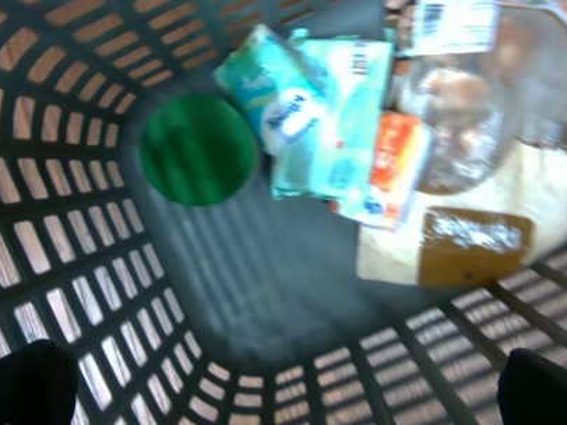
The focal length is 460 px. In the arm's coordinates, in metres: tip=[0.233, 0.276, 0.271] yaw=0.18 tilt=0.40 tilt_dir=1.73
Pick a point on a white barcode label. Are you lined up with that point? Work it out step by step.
White barcode label: pixel (455, 23)
Going straight down, the gripper lands at: (278, 234)
Error right in the image: about 0.117 m
Error up in the image: about 0.145 m
Image right, in the arm's axes = (cos(yaw), sin(yaw)) = (cos(0.18), sin(0.18)) = (0.984, 0.179)
Image up, in the arm's axes = (-sin(yaw), cos(yaw)) = (-0.179, 0.984)
Move = error right * image right + error up * image up = 0.117 * (0.984, 0.179) + 0.145 * (-0.179, 0.984) = (0.089, 0.164) m
Target = tip + move = (0.233, 0.276) + (0.089, 0.164) = (0.322, 0.440) m
Length of the move = sqrt(0.089^2 + 0.164^2) = 0.187 m
Lined up (within 0.02 m)? 0.187 >= 0.02, so no
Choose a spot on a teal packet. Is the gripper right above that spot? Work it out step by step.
Teal packet: pixel (326, 162)
Going straight down, the gripper lands at: (278, 234)
Error right in the image: about 0.032 m
Error up in the image: about 0.052 m
Image right, in the arm's axes = (cos(yaw), sin(yaw)) = (cos(0.18), sin(0.18)) = (0.984, 0.179)
Image up, in the arm's axes = (-sin(yaw), cos(yaw)) = (-0.179, 0.984)
Move = error right * image right + error up * image up = 0.032 * (0.984, 0.179) + 0.052 * (-0.179, 0.984) = (0.022, 0.057) m
Target = tip + move = (0.233, 0.276) + (0.022, 0.057) = (0.255, 0.333) m
Length of the move = sqrt(0.022^2 + 0.057^2) = 0.061 m
Lined up (within 0.02 m)? 0.061 >= 0.02, so no
